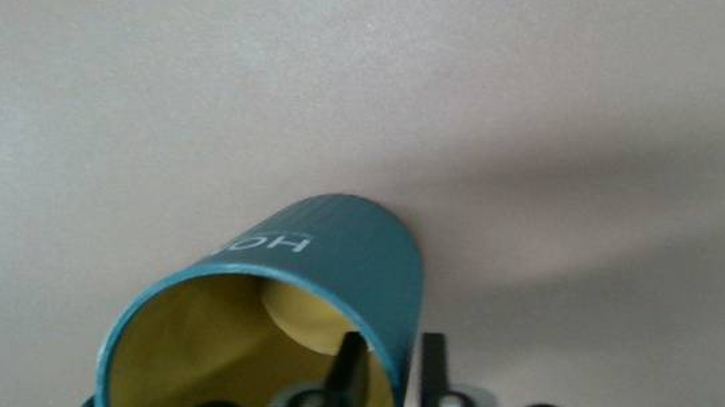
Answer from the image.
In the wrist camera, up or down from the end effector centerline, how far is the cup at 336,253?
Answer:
3.6 cm up
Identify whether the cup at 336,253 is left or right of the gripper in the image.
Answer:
left
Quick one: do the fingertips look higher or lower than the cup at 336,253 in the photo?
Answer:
lower
